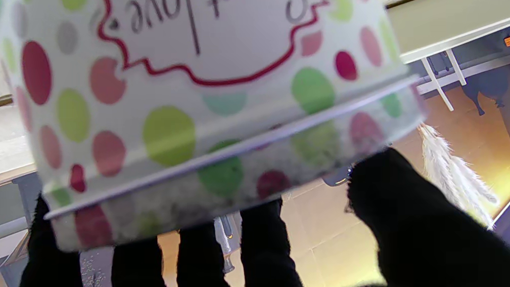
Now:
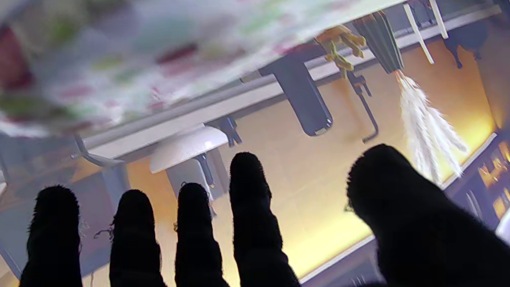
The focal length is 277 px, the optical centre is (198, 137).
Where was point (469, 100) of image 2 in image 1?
[494, 148]
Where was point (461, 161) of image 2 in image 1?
[493, 213]
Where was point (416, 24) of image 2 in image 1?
[433, 72]
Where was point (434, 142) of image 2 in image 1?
[461, 193]
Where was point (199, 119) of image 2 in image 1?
hidden
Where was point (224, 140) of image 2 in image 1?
hidden
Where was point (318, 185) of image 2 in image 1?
[340, 237]
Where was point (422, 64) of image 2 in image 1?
[442, 111]
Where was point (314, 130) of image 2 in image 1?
[335, 182]
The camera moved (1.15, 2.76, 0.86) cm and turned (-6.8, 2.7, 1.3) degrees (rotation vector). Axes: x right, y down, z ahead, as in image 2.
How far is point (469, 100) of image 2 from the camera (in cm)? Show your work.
In image 1: (494, 148)
Lens distortion: too large to triangulate
Estimated depth ≈ 81.3 cm
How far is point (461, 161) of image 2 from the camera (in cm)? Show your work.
In image 1: (493, 213)
Lens distortion: too large to triangulate
Estimated depth ≈ 72.9 cm
